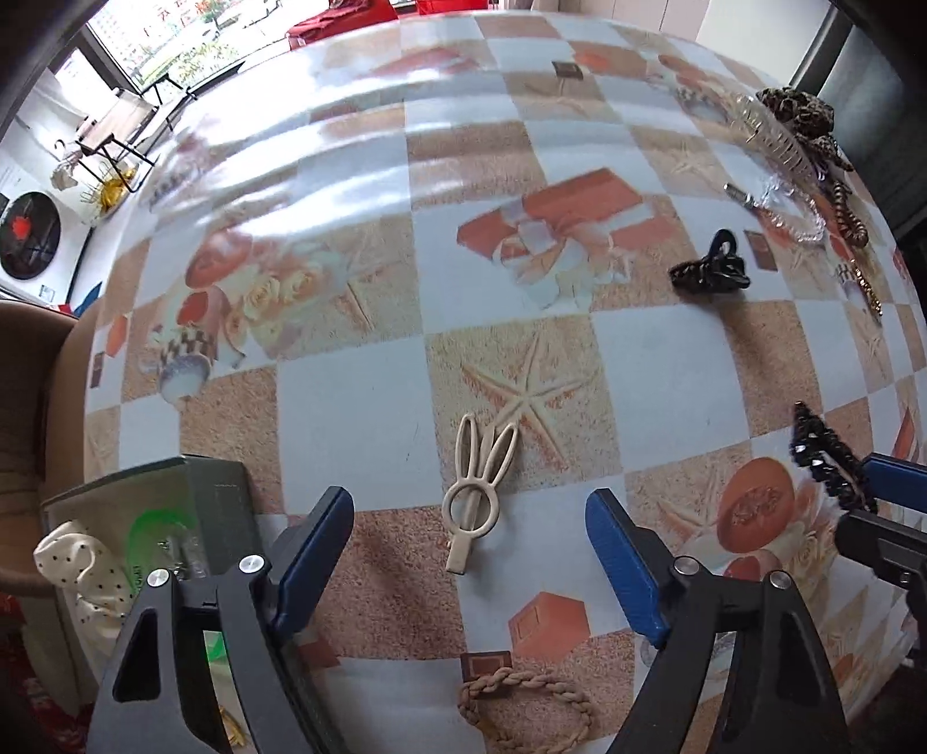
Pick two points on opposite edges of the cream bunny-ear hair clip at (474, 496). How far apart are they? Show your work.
Real span ≈ 1.9 cm
Edge pixels: (447, 490), (498, 501)
Span in pixels = √((498 − 447)² + (501 − 490)²) = 52 px
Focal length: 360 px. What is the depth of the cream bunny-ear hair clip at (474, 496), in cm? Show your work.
Depth = focal length × real span ÷ span in pixels = 360 × 1.9 ÷ 52 = 13.2 cm
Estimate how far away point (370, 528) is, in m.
0.12
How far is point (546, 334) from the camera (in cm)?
13.5
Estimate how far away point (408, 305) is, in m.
0.14
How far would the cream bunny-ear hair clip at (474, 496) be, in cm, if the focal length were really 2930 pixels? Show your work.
Depth = focal length × real span ÷ span in pixels = 2930 × 1.9 ÷ 52 = 107.1 cm
